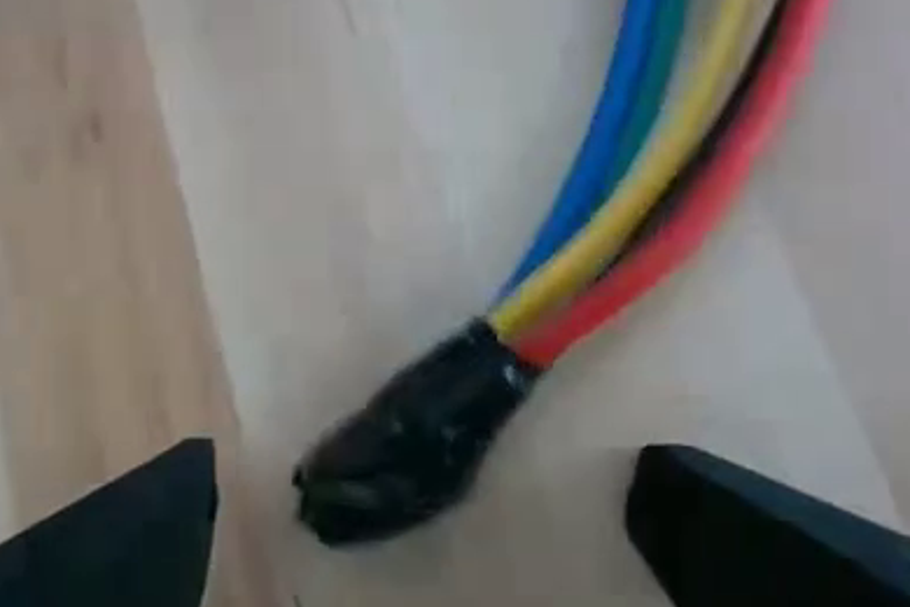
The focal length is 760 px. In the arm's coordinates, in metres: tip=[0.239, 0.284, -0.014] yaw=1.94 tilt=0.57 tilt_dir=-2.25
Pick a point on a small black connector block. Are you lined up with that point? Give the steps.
Small black connector block: pixel (383, 472)
Where the gripper would land: (441, 475)
Error right in the image: about -0.005 m
Error up in the image: about 0.001 m
Image right, in the arm's axes = (cos(yaw), sin(yaw)) = (cos(1.94), sin(1.94)) = (-0.361, 0.933)
Image up, in the arm's axes = (-sin(yaw), cos(yaw)) = (-0.933, -0.361)
Move = error right * image right + error up * image up = -0.005 * (-0.361, 0.933) + 0.001 * (-0.933, -0.361) = (0.001, -0.005) m
Target = tip + move = (0.239, 0.284) + (0.001, -0.005) = (0.240, 0.279) m
Distance to move = sqrt(0.001^2 + (-0.005)^2) = 0.005 m
Lined up (within 0.02 m)? 0.005 < 0.02, so yes
